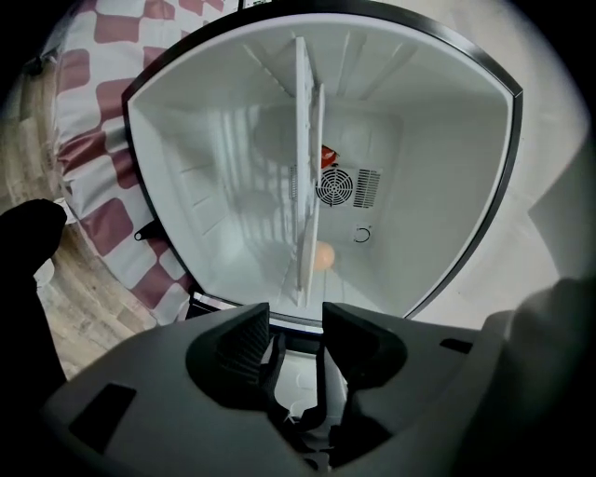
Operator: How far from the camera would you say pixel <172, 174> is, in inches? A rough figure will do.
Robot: 7 inches
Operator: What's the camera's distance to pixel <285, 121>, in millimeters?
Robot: 237 millimeters
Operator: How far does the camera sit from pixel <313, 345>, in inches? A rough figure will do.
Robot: 8 inches
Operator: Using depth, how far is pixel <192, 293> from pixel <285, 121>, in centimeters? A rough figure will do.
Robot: 44 centimeters
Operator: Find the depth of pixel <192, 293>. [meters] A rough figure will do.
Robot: 0.28 meters
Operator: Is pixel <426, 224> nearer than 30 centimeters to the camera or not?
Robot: yes
